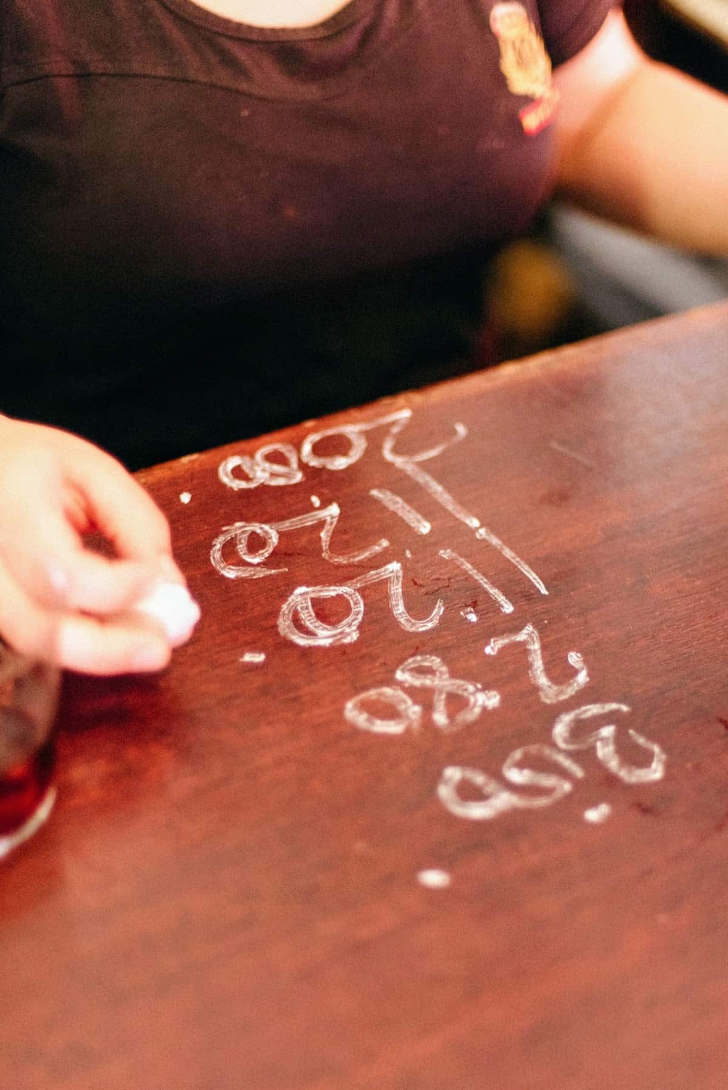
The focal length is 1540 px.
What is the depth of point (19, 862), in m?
0.523
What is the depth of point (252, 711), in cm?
57.0
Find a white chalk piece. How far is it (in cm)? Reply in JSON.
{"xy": [171, 611], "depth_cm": 56.4}
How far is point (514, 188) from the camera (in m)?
0.841
